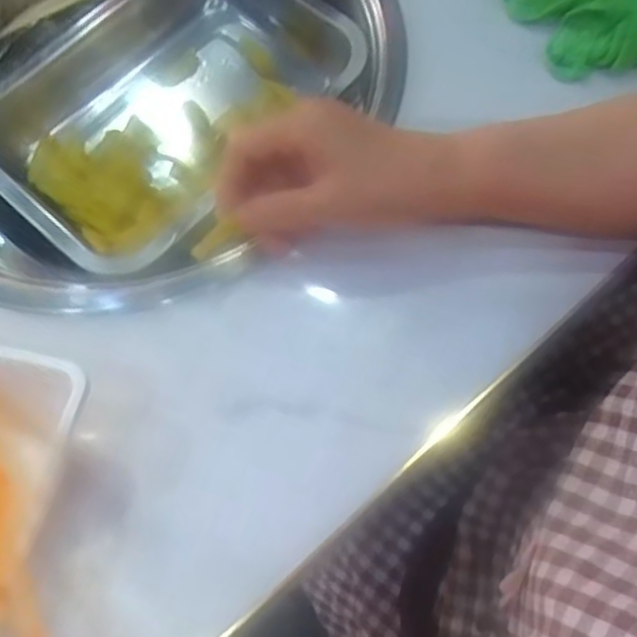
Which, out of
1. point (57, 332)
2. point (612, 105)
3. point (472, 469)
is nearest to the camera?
point (612, 105)

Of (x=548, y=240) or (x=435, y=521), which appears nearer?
(x=548, y=240)

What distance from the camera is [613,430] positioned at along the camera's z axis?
1.150ft

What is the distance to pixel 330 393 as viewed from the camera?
40.8cm

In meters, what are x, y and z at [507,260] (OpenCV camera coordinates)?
(0.116, -0.035, 0.426)

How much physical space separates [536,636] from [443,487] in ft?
0.897

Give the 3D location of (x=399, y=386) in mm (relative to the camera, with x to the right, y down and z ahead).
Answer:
(48, 40, 406)

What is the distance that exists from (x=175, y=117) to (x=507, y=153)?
28.1 cm

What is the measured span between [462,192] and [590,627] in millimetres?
234

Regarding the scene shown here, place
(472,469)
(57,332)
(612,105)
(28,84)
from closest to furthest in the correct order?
1. (612,105)
2. (57,332)
3. (28,84)
4. (472,469)

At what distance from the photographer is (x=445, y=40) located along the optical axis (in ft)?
2.177

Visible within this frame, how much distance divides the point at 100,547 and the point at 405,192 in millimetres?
256

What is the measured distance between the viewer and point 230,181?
42.3cm

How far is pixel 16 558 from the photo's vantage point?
343 millimetres

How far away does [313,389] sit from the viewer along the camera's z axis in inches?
16.19

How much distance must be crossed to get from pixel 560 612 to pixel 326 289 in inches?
8.59

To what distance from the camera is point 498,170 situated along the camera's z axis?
396 mm

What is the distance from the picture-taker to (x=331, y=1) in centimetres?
53.4

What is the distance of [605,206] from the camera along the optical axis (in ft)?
1.299

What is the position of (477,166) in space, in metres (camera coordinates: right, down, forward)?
(0.090, -0.086, 0.395)

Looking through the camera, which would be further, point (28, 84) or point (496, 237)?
point (28, 84)

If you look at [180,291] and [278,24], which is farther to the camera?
[278,24]

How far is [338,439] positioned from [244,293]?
105 millimetres
